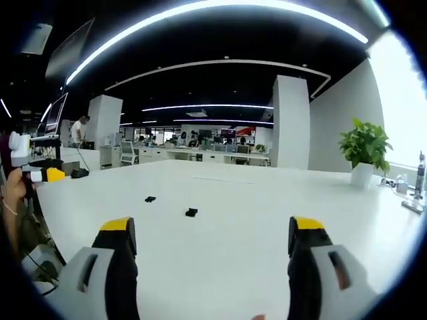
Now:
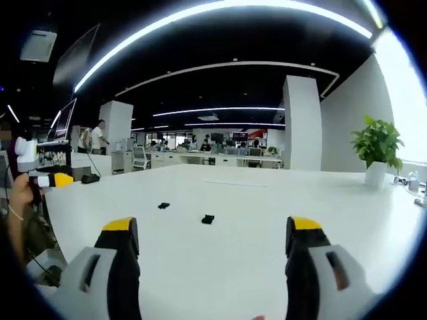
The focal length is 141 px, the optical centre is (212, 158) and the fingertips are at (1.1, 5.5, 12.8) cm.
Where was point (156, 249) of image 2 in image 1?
[143, 240]
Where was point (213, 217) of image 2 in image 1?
[197, 210]
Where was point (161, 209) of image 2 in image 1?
[148, 202]
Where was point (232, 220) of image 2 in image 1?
[219, 215]
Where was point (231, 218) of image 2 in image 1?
[217, 213]
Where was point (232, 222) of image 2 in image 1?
[219, 217]
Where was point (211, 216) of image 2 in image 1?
[194, 209]
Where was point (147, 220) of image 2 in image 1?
[136, 214]
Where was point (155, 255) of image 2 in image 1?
[143, 246]
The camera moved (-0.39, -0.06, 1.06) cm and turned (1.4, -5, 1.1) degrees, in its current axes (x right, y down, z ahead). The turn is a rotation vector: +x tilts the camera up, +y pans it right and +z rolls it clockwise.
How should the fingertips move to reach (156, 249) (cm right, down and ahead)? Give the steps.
In image 1: (143, 240)
Lens distortion: too large to triangulate
Estimated depth ≈ 16.6 cm
Right of the camera ≈ -8.4 cm
Down from the camera ≈ 13.4 cm
Offset = (right, down, depth) − fingertips = (-8.4, 13.4, 16.6) − (1.1, 5.5, 12.8) = (-9.5, 7.9, 3.8) cm
Would the fingertips close on that exact spot? no
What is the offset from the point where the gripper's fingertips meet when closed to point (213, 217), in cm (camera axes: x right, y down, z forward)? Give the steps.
In image 1: (197, 210)
Lens distortion: small
Corrected for the turn = (197, 210) rotated by (-1.4, 5, -1.1) degrees = (210, 214)
Disparity in x = 210 − 213 = -3 px, too small to triangulate
Estimated depth ≈ 28.1 cm
Right of the camera ≈ 0.2 cm
Down from the camera ≈ 12.3 cm
Offset = (right, down, depth) − fingertips = (0.2, 12.3, 28.1) − (1.1, 5.5, 12.8) = (-0.9, 6.8, 15.3) cm
Would the fingertips close on that exact spot? no
